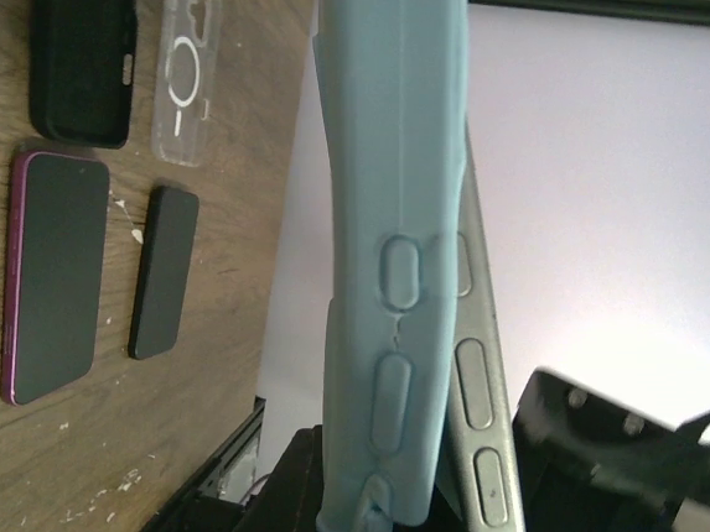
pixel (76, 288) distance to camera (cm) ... 30.2
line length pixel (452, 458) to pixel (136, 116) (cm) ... 36.2
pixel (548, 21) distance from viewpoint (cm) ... 78.4
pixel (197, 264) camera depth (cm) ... 49.7
